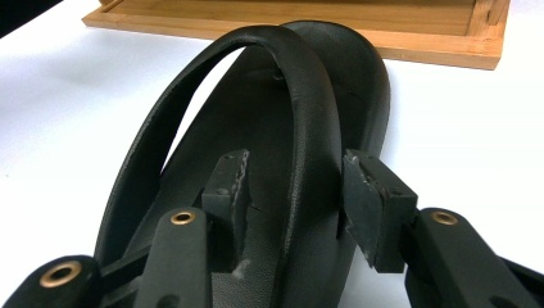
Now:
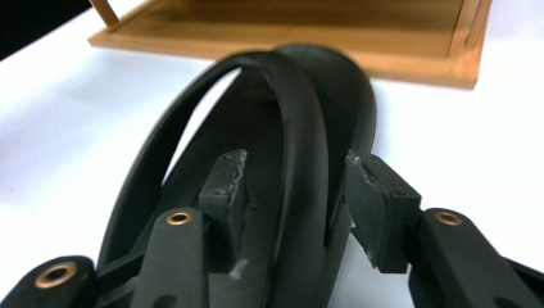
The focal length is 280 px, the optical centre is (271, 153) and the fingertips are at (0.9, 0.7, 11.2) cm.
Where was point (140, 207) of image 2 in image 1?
[138, 194]
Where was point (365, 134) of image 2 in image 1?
[378, 118]
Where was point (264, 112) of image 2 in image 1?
[270, 94]
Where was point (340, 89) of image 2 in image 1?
[350, 68]
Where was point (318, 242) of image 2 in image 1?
[331, 235]
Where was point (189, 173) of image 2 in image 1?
[190, 160]
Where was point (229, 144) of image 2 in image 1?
[232, 128]
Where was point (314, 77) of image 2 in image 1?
[324, 55]
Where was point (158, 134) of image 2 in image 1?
[157, 116]
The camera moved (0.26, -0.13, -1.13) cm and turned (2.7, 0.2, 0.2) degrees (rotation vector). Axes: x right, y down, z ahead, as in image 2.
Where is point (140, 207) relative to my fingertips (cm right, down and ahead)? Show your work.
Match in image 1: (138, 194)
Lens distortion: small
With the camera's turn undone = (138, 194) rotated by (-2.7, -0.2, -0.2) degrees = (136, 208)
Shift in x = 136 - 140 = -4 px, too small to triangulate
Estimated depth ≈ 16.8 cm
Right of the camera = (x - centre x) × depth / focal length = (140 - 271) × 16.8 / 280 = -7.9 cm
Down from the camera = (y - centre y) × depth / focal length = (207 - 153) × 16.8 / 280 = 3.2 cm
Offset = (right, down, depth) - fingertips = (-7.9, 3.2, 16.8) - (0.9, 0.7, 11.2) = (-8.8, 2.5, 5.6) cm
If I closed now, would that point be between the fingertips? no
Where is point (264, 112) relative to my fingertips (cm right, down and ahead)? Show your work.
Match in image 1: (270, 94)
Lens distortion: small
With the camera's turn undone = (270, 94) rotated by (-2.7, -0.2, -0.2) degrees = (269, 108)
Shift in x = 269 - 264 = 5 px, too small to triangulate
Estimated depth ≈ 20.0 cm
Right of the camera = (x - centre x) × depth / focal length = (264 - 271) × 20.0 / 280 = -0.5 cm
Down from the camera = (y - centre y) × depth / focal length = (112 - 153) × 20.0 / 280 = -2.9 cm
Offset = (right, down, depth) - fingertips = (-0.5, -2.9, 20.0) - (0.9, 0.7, 11.2) = (-1.4, -3.6, 8.8) cm
If I closed now, would that point be between the fingertips? no
